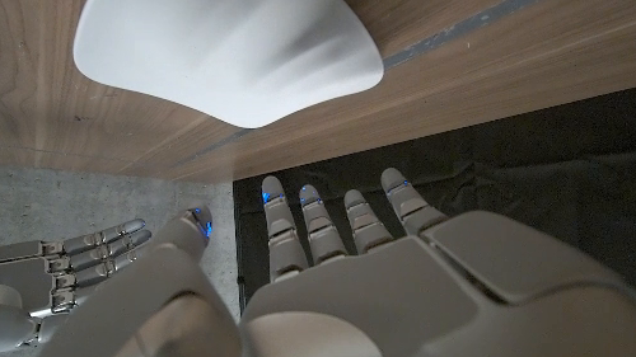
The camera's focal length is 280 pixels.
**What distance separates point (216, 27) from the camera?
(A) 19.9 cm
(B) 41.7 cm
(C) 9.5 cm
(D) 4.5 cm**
A

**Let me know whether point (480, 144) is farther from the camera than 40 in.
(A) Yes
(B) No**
B

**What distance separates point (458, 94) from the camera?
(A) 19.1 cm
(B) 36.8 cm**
B

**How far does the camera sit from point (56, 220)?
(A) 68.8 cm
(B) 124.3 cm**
A

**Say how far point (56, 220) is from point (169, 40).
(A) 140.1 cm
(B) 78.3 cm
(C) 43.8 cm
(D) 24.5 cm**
B

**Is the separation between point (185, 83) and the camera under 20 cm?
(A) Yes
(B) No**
B

